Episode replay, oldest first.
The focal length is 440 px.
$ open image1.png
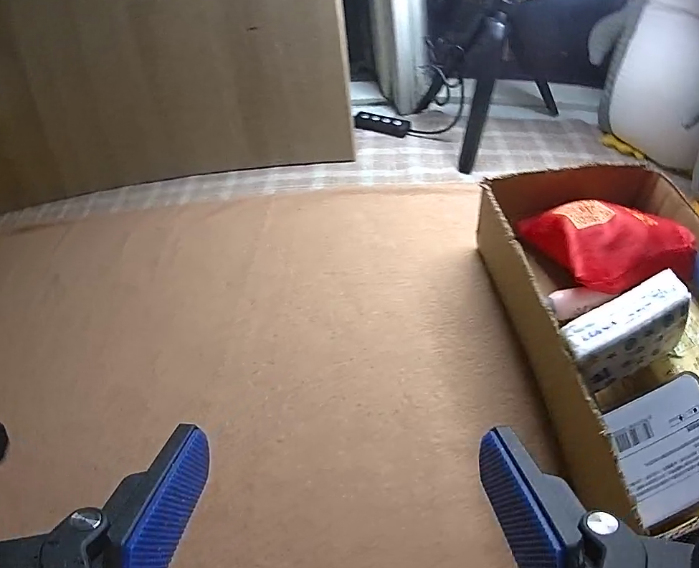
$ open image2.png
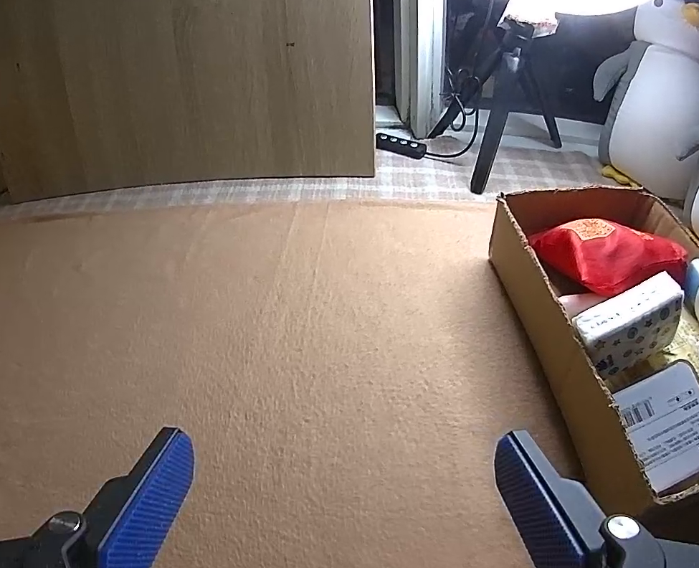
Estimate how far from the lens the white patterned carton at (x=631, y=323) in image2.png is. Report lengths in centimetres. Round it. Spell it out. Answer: twenty-two centimetres
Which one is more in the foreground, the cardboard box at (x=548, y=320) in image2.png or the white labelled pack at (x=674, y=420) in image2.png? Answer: the white labelled pack
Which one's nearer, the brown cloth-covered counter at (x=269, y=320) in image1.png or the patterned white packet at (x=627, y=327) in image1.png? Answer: the patterned white packet
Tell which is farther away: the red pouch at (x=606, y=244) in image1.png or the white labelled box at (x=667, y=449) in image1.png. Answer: the red pouch
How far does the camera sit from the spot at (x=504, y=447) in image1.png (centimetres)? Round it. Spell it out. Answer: ten centimetres
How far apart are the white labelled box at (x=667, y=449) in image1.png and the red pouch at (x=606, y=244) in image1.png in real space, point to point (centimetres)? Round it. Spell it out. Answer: fourteen centimetres
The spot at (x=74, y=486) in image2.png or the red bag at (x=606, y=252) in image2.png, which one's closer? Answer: the spot at (x=74, y=486) in image2.png
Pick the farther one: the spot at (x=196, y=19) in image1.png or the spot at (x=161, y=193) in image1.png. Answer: the spot at (x=161, y=193) in image1.png
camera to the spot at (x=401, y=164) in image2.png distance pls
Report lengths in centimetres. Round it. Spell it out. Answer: fifty centimetres
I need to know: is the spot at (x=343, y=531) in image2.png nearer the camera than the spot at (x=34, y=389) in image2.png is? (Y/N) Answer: Y
